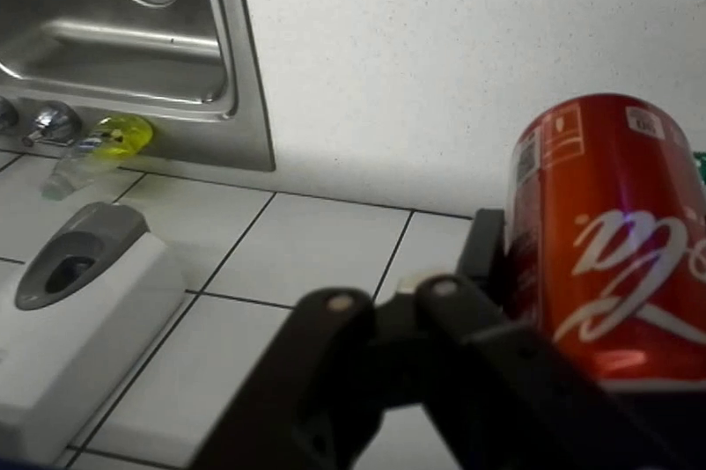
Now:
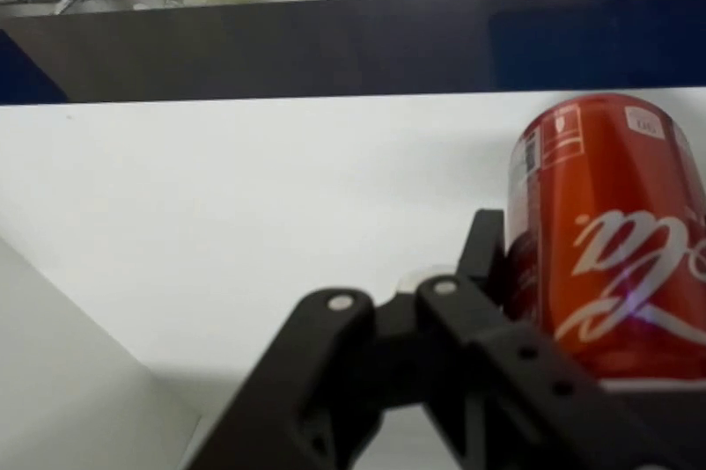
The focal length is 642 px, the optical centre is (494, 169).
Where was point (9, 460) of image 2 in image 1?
out of view
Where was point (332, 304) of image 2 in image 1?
on the gripper
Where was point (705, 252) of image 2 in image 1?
on the gripper
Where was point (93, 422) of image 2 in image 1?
out of view
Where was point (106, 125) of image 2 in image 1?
out of view
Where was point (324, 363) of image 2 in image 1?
on the gripper
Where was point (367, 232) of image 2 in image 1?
out of view
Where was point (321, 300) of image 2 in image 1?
on the gripper
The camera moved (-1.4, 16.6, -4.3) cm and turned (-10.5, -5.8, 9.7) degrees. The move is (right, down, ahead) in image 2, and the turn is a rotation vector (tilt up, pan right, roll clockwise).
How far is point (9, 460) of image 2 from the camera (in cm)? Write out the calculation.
In image 1: out of view, so can't triangulate
Estimated depth ~ 35.3 cm
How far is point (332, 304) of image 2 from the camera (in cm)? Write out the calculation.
In image 1: it moves with the camera, so can't triangulate
Estimated depth ~ 11.6 cm
